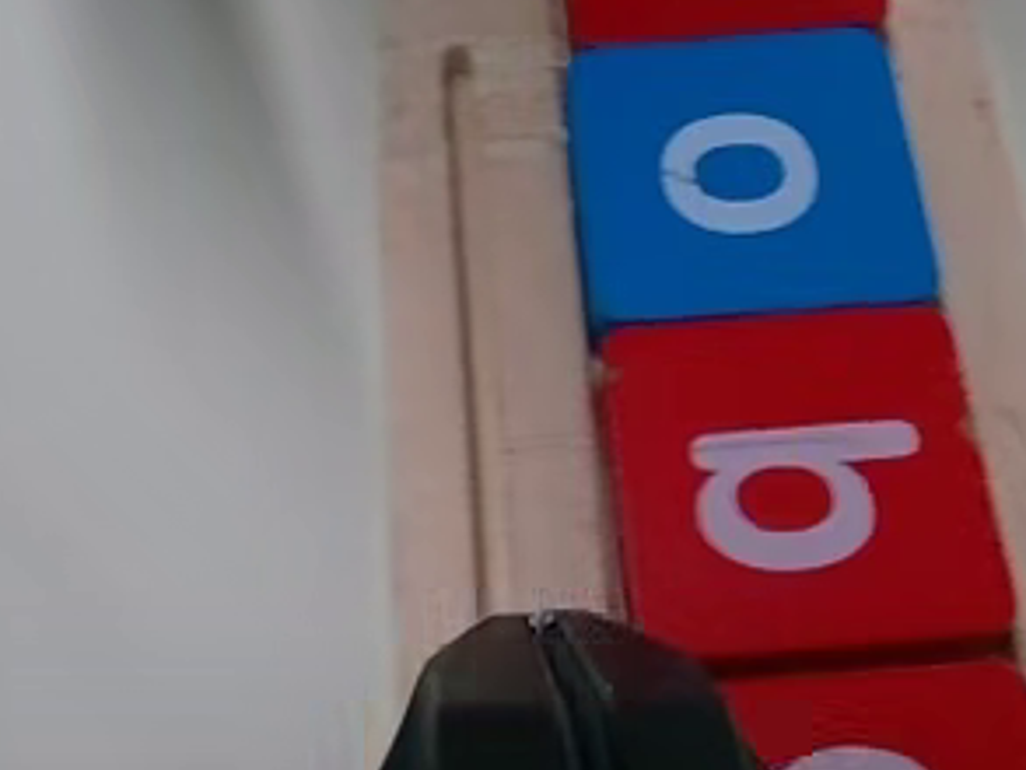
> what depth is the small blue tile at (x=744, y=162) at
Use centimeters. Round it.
13 centimeters
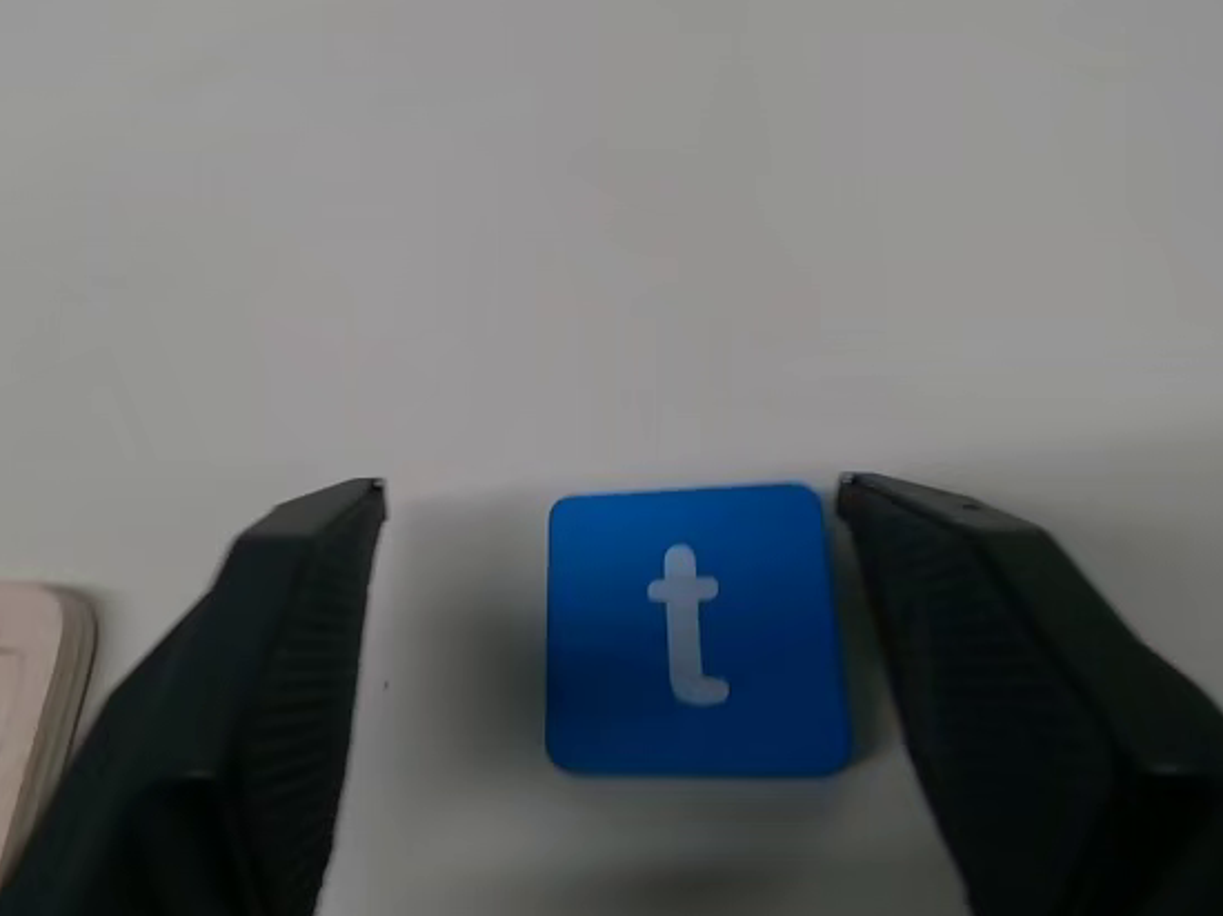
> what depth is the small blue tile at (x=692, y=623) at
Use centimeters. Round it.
11 centimeters
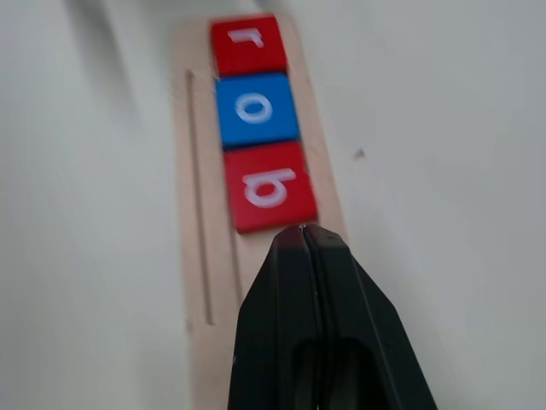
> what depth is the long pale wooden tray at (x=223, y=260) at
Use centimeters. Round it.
13 centimeters
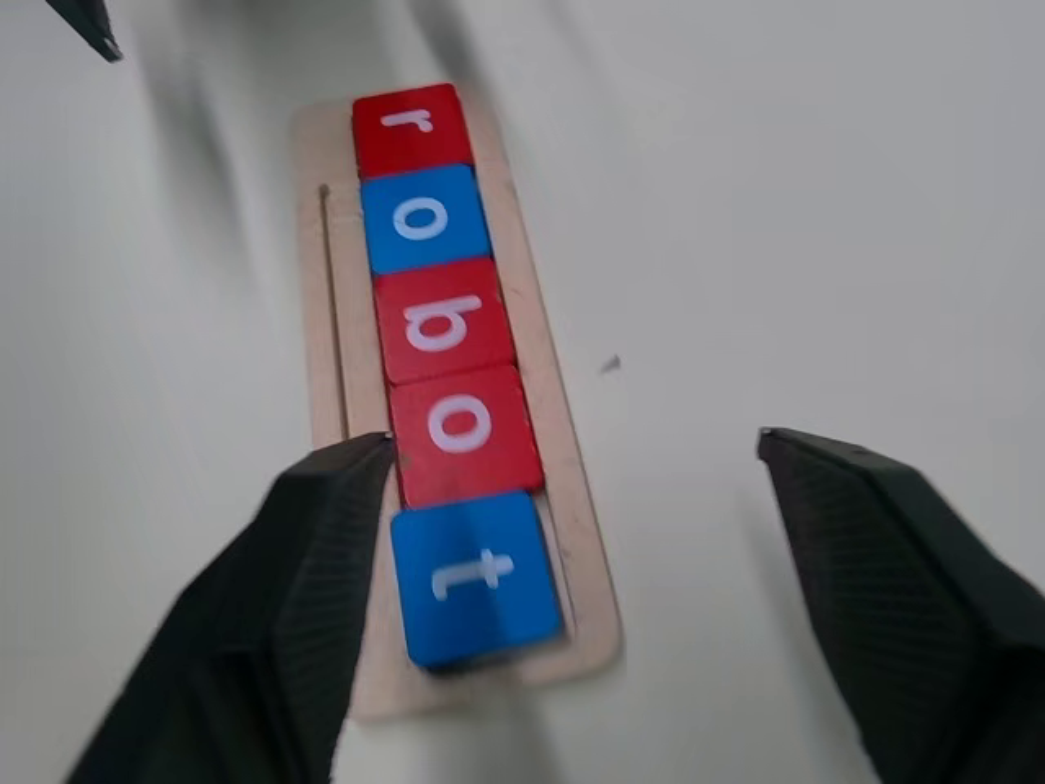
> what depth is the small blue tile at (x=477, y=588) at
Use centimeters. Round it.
13 centimeters
